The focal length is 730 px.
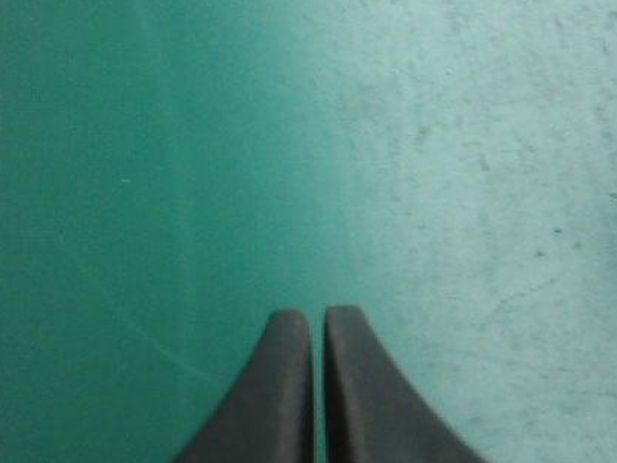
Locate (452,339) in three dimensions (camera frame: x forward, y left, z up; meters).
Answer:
(0.331, -0.064, -0.048)

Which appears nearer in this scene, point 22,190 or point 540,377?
point 540,377

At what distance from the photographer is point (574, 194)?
0.34 m

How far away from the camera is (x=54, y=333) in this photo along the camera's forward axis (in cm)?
35.8

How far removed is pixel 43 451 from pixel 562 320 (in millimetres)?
239

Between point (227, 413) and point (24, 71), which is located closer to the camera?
point (227, 413)

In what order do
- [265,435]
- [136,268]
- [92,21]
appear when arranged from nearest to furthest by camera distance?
[265,435] → [136,268] → [92,21]

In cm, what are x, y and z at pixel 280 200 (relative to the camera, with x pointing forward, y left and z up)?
(36.1, 1.4, 1.5)

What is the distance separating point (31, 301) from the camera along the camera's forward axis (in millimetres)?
365

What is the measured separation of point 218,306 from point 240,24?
15.5cm

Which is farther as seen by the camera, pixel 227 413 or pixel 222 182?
pixel 222 182

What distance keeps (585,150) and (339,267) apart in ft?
0.42

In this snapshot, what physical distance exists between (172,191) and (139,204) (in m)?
0.02

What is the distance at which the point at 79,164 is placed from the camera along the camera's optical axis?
383mm

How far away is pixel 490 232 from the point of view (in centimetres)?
34.2

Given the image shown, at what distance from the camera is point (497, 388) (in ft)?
1.06

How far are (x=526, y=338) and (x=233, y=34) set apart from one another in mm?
216

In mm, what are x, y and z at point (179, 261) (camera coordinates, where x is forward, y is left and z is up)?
(360, 63, -14)

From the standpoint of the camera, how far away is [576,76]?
356mm

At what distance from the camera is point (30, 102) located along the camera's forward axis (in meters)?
0.40

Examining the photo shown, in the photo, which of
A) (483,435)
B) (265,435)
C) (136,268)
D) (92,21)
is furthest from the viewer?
(92,21)

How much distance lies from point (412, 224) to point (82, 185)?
0.17m

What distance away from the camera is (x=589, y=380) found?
0.32 m
